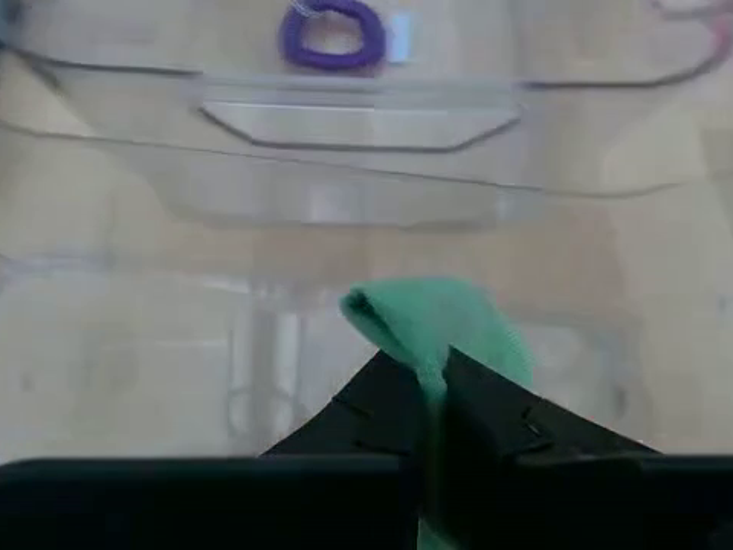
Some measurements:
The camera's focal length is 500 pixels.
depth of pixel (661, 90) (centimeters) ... 20.4
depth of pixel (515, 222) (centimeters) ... 17.6
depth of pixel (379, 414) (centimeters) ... 6.8
